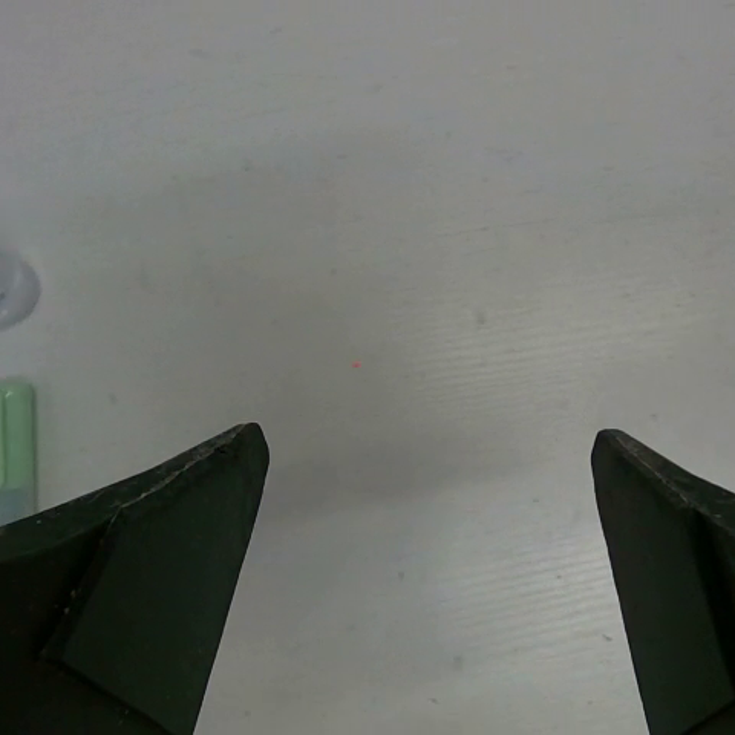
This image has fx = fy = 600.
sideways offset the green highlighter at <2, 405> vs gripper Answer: Estimate: 0.183 metres left.
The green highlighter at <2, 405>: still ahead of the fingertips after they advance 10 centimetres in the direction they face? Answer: no
